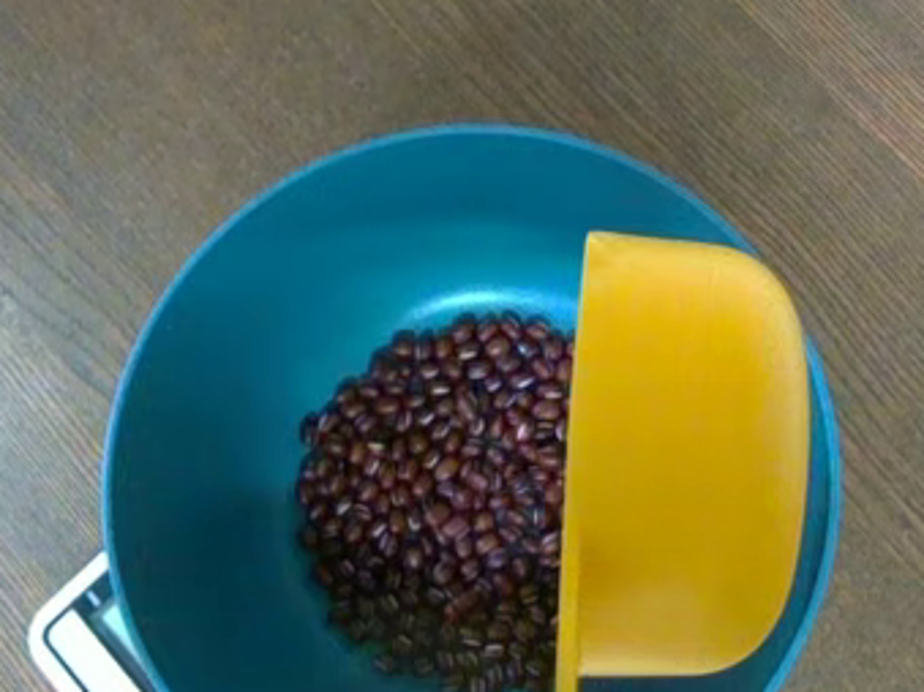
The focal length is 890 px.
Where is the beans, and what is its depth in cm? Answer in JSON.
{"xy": [421, 529], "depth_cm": 25.8}
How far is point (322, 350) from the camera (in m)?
0.261
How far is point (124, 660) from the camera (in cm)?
27.5
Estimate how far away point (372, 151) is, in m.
0.215
